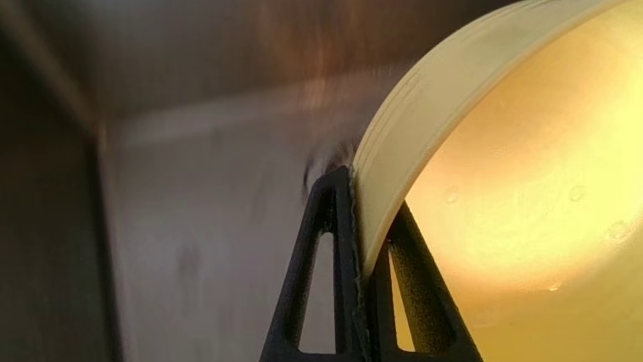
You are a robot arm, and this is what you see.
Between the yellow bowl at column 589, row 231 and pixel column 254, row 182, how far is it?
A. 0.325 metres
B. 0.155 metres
A
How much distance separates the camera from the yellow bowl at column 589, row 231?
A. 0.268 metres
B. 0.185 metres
B
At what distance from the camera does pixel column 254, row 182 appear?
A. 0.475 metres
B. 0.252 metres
A
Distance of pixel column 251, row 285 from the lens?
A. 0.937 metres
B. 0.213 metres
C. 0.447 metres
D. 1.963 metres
C
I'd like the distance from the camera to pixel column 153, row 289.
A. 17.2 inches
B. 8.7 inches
A
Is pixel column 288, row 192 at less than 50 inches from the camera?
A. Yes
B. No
A
